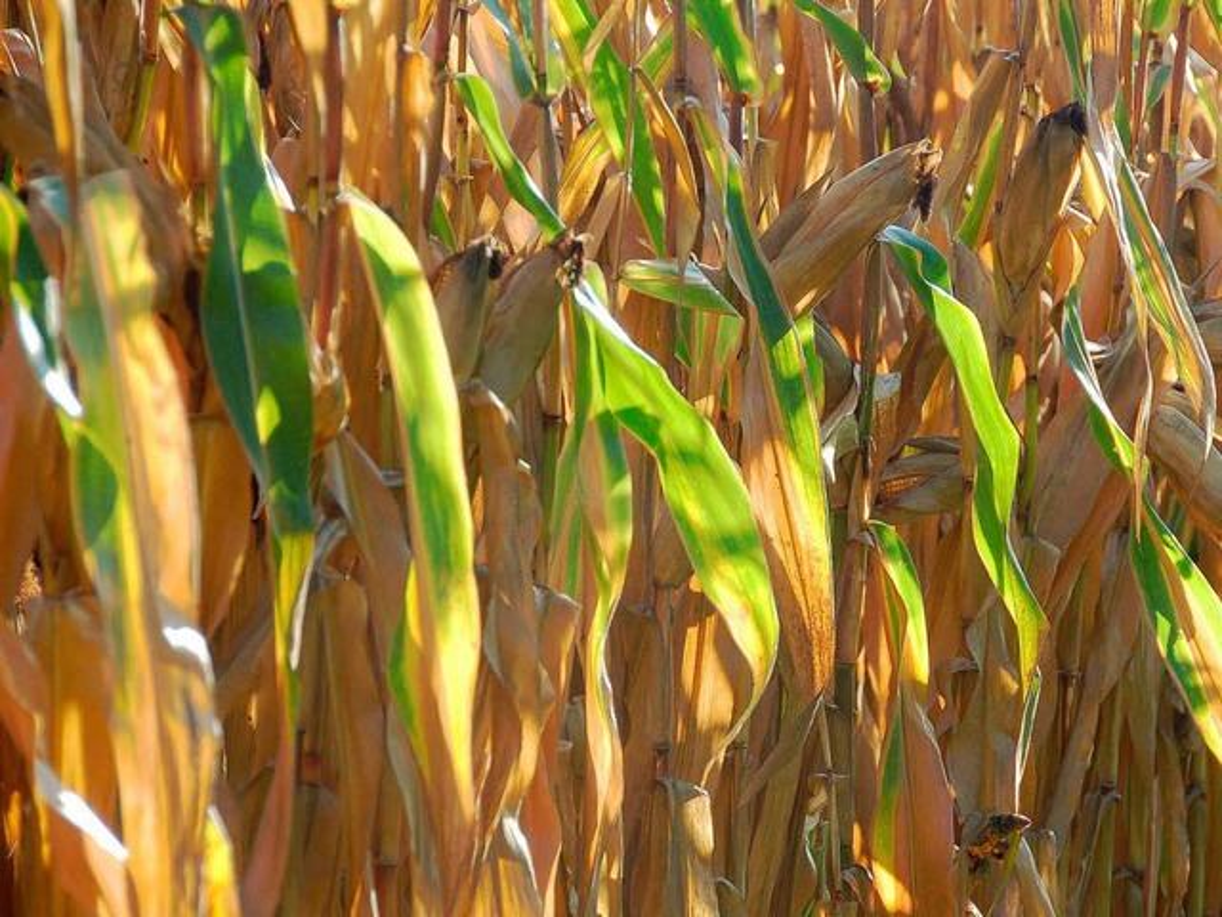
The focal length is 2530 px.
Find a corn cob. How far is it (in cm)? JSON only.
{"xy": [1037, 199], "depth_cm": 239.9}
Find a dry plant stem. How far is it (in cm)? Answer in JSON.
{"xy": [1106, 809], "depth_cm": 279.2}
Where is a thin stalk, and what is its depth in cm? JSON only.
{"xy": [1030, 423], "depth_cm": 247.0}
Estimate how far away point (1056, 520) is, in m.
2.502
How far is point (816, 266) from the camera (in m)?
2.275
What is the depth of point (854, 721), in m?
2.445
